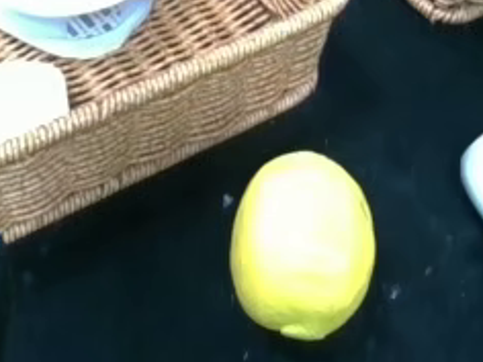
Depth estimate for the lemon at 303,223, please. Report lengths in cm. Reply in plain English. Approximately 26.1 centimetres.
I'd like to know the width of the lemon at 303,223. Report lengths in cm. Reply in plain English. About 5.7 centimetres.
